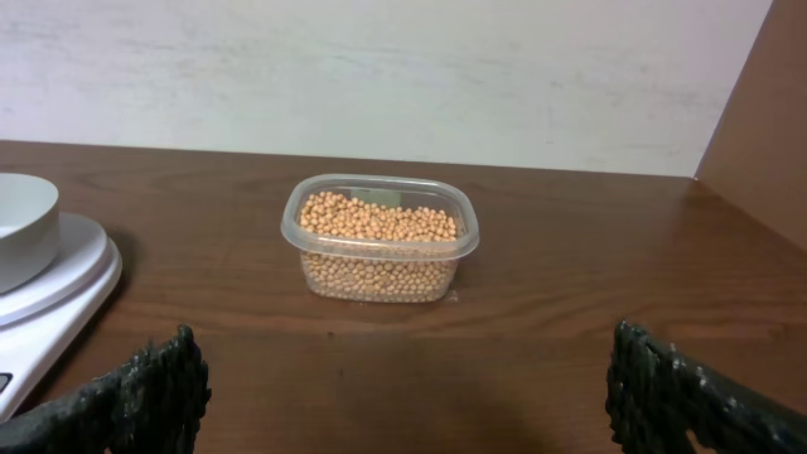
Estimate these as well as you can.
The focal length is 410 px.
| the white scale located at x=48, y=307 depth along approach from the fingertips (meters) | 0.15 |
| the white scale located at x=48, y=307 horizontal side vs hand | left |
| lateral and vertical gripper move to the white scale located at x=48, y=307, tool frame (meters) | left: 0.24; down: 0.09 |
